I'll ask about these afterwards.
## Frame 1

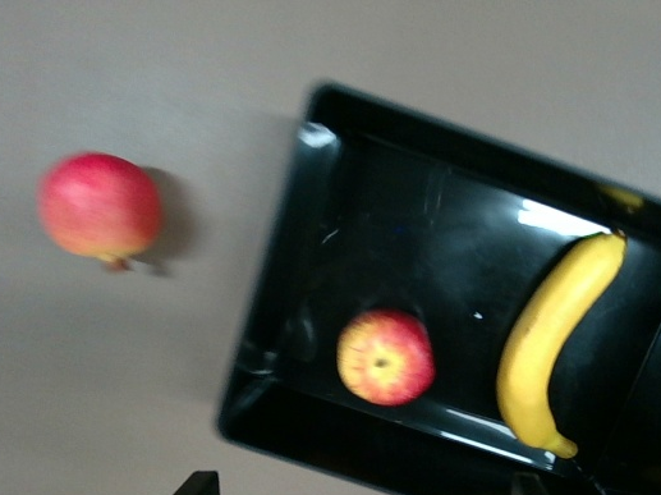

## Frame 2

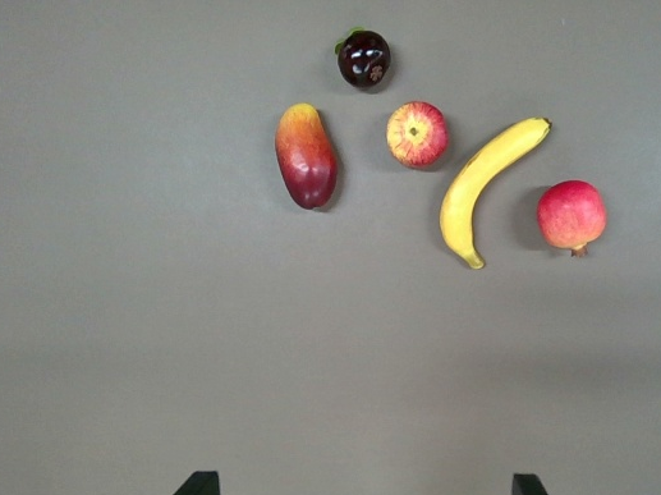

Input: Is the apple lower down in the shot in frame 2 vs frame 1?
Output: No.
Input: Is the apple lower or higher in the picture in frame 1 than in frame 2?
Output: Lower.
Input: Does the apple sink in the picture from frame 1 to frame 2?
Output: No.
